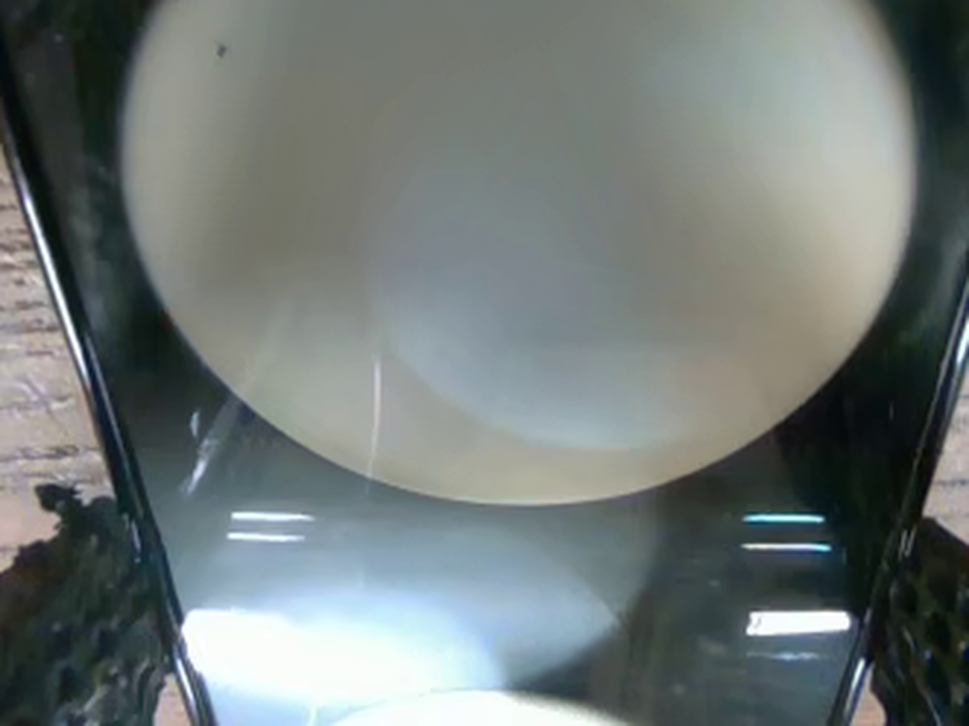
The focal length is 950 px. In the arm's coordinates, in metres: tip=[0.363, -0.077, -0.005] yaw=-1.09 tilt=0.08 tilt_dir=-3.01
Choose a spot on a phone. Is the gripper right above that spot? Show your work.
Phone: pixel (642, 607)
Spot straight below the gripper: (528, 564)
Offset right in the picture ≈ 0.011 m
Offset up in the picture ≈ 0.000 m
Picture right, in the arm's axes = (cos(yaw), sin(yaw)) = (cos(-1.09), sin(-1.09)) = (0.462, -0.887)
Picture up, in the arm's axes = (-sin(yaw), cos(yaw)) = (0.887, 0.462)
Move = offset right × picture right + offset up × picture up = 0.011 × (0.462, -0.887) + 0.000 × (0.887, 0.462) = (0.005, -0.010) m
Target = tip + move = (0.363, -0.077) + (0.005, -0.010) = (0.368, -0.087) m
Distance to move = √(0.005² + (-0.010)²) = 0.011 m
Lined up (within 0.02 m)? 0.011 < 0.02, so yes
